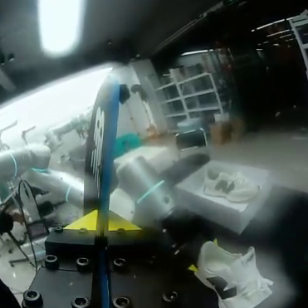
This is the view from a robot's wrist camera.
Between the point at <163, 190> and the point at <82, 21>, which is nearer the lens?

the point at <163, 190>

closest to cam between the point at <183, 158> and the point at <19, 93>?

the point at <183, 158>

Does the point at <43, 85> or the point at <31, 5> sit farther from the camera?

the point at <43, 85>

